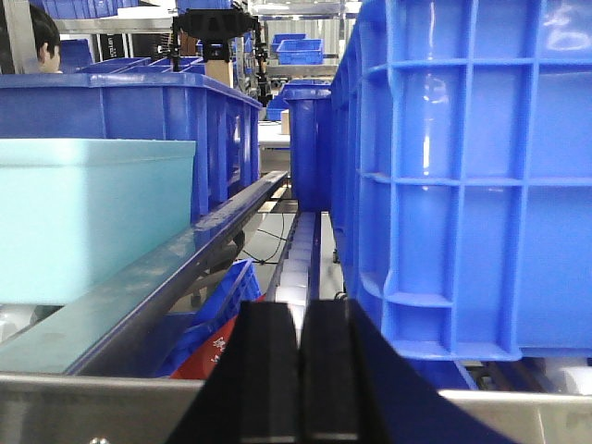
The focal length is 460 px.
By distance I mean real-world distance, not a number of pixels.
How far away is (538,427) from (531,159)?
11.6 cm

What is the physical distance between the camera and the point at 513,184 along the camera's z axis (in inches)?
8.44

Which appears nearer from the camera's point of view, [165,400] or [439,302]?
[165,400]

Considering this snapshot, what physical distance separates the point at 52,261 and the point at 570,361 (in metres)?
0.299

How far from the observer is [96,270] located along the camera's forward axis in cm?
30.1

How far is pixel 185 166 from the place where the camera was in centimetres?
50.1

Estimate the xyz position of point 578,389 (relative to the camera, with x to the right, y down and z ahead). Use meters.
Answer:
(0.143, 0.092, 0.233)

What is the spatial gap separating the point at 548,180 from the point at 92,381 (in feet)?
0.713

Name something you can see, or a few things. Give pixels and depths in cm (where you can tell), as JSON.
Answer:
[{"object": "person", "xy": [37, 41]}, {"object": "dark blue crates", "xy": [463, 186], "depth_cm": 21.6}, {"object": "blue bin", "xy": [93, 223], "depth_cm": 29.3}]

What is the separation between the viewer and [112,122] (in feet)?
1.653

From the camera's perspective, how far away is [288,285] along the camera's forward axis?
389 mm

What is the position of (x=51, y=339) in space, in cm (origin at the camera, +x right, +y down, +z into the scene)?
(-11.9, 6.4, 22.7)

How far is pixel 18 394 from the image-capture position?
188 mm

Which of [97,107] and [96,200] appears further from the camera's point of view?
[97,107]

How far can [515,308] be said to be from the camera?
0.735 feet

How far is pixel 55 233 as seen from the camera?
0.915 ft

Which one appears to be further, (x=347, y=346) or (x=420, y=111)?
(x=420, y=111)

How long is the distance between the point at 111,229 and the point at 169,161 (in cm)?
14.9
